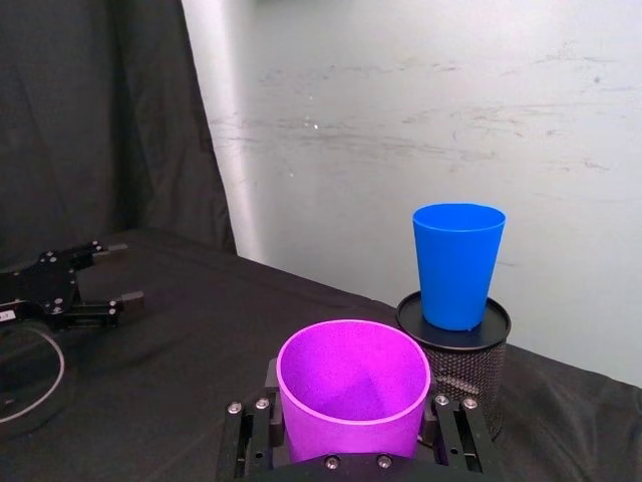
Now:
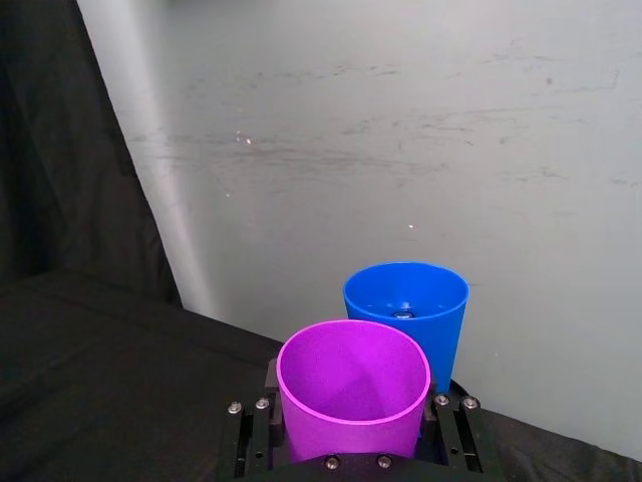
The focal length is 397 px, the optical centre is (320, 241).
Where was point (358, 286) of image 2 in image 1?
[425, 214]
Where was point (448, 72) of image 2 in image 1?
[504, 70]
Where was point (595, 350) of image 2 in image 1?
[624, 332]
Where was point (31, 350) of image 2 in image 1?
[137, 282]
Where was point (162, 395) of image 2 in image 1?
[246, 318]
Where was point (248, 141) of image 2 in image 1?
[315, 126]
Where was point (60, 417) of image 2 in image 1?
[169, 325]
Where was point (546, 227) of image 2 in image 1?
[584, 213]
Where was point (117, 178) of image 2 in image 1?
[198, 153]
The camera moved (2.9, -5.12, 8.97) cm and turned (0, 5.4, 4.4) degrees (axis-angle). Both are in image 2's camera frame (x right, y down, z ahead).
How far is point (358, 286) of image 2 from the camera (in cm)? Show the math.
Same point in image 1: (425, 214)
Lens distortion: small
Corrected for the turn = (425, 214) rotated by (0, -5.4, -4.4) degrees = (384, 208)
Parallax in y = 208 − 286 = -78 px
Pixels from centre = 208 − 241 = -33 px
Depth = (focal length × move down − pixels from centre × move ahead) ÷ parallax = (397 × (-5.12) − (-33) × 8.97) ÷ (-78) = (-2032.64 − (-296.01)) ÷ (-78) = -1736.63 ÷ (-78) = 22.3 cm
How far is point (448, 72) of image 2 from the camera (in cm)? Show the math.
Same point in image 1: (504, 70)
Lens distortion: small
Corrected for the turn = (504, 70) rotated by (0, -5.4, -4.4) degrees = (447, 64)
Parallax in y = 64 − 72 = -8 px, too small to triangulate
Depth ≈ 52.6 cm
